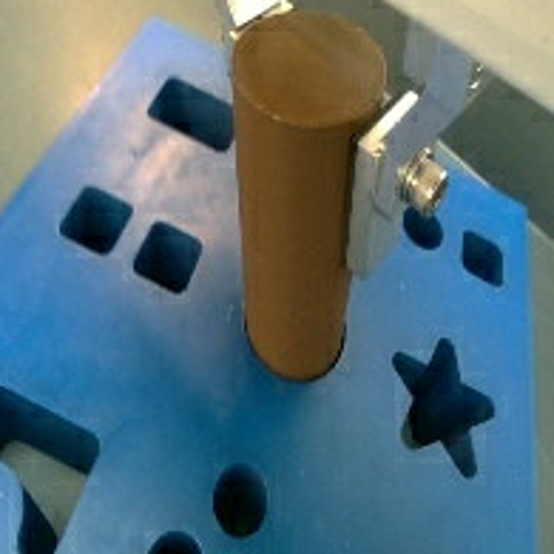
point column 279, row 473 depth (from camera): 155 mm
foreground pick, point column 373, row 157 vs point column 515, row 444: Point column 373, row 157
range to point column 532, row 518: 164 mm
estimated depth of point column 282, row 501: 151 mm
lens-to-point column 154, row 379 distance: 162 mm
